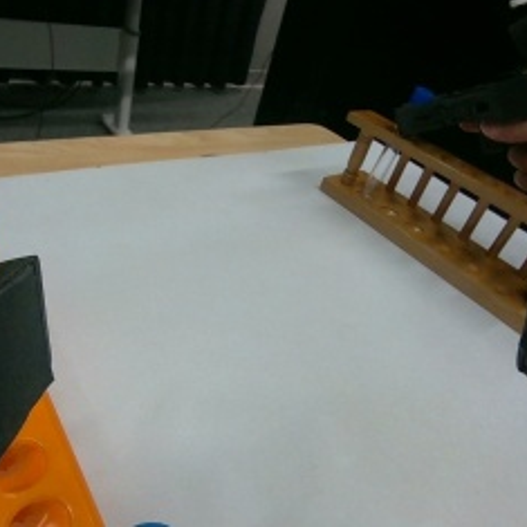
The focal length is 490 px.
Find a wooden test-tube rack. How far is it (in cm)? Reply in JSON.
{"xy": [496, 283], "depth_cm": 40.8}
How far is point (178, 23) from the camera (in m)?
2.279
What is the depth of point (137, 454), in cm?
22.8
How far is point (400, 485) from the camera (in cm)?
24.8
